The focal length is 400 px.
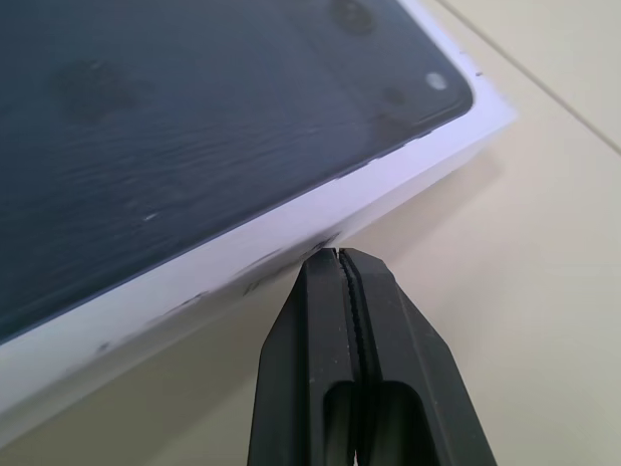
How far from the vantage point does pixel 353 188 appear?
9.2cm

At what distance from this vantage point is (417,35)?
0.425ft

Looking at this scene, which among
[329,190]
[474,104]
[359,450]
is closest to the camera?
[359,450]

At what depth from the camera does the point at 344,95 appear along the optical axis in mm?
105

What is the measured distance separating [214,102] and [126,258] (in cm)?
4.0

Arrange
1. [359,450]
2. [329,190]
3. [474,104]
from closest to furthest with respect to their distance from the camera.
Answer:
[359,450] → [329,190] → [474,104]

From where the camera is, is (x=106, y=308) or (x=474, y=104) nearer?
(x=106, y=308)

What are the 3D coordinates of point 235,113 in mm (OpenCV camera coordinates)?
(-17, -27, 89)

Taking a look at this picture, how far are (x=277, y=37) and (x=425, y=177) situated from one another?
5.5 cm

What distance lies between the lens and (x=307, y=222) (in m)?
0.084

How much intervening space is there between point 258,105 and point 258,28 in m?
0.026

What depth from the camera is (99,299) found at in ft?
0.216

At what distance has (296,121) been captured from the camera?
9.5cm

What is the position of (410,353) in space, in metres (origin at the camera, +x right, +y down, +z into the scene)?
(0.016, 0.019, 0.062)

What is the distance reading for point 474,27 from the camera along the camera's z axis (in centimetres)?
19.9

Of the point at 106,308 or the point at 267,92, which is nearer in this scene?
the point at 106,308

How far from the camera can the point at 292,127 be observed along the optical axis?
0.308 ft

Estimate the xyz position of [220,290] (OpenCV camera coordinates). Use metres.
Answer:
(-0.017, 0.011, 0.075)

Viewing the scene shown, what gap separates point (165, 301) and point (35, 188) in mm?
31

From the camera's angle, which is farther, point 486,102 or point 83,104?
point 486,102

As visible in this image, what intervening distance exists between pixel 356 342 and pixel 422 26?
115 millimetres

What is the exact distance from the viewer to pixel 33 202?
0.068 m
